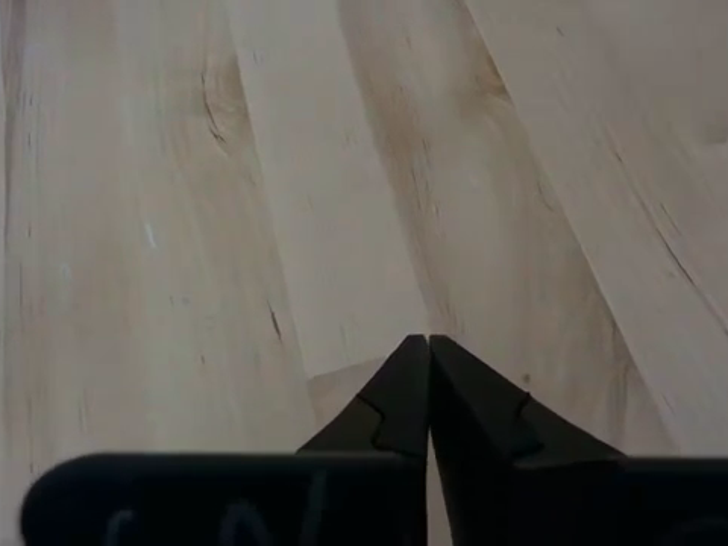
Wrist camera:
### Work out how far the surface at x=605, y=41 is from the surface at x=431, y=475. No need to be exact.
162mm

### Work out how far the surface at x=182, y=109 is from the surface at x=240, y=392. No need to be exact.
107mm

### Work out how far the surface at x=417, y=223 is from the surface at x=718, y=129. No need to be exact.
106mm

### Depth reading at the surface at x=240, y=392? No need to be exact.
144mm

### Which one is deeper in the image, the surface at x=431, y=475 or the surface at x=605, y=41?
The surface at x=605, y=41

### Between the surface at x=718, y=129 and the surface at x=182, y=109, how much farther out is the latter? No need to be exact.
28mm

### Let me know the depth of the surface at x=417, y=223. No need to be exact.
157mm

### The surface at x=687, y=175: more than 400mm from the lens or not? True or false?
False

